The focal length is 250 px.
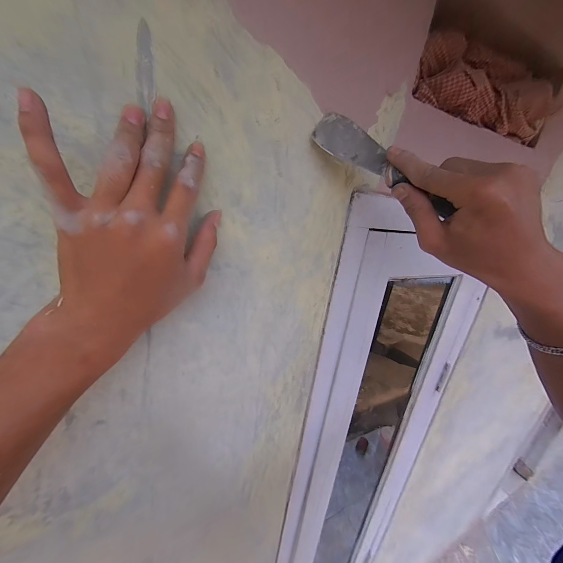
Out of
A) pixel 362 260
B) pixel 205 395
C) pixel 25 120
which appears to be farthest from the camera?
pixel 362 260

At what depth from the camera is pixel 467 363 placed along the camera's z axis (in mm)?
647

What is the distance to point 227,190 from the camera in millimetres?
237

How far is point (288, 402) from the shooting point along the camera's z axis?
386mm

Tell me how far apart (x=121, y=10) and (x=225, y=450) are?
0.470m

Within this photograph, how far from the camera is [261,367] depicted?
0.335 metres

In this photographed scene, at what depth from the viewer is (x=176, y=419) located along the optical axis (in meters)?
0.304

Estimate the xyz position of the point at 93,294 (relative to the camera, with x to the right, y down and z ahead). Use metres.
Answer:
(-0.127, 0.009, 0.167)

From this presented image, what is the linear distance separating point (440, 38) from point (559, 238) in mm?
657

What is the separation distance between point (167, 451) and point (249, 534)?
1.094 feet

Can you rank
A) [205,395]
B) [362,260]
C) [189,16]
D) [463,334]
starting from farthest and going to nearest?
[463,334] > [362,260] > [205,395] > [189,16]

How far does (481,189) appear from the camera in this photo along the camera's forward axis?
7.37 inches

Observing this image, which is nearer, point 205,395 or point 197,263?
point 197,263

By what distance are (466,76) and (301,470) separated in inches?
26.21

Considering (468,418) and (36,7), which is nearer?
(36,7)

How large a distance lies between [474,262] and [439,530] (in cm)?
160.6

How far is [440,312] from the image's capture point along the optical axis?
512 mm

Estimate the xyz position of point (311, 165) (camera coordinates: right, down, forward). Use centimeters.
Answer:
(3.2, -12.3, 26.4)

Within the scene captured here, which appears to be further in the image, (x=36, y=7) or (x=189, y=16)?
(x=189, y=16)

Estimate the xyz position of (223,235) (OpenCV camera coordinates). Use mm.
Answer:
(-58, -46, 251)

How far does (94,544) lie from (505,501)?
2.676 meters

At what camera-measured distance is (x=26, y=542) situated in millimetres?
280

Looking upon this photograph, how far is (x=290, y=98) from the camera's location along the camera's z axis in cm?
23.3
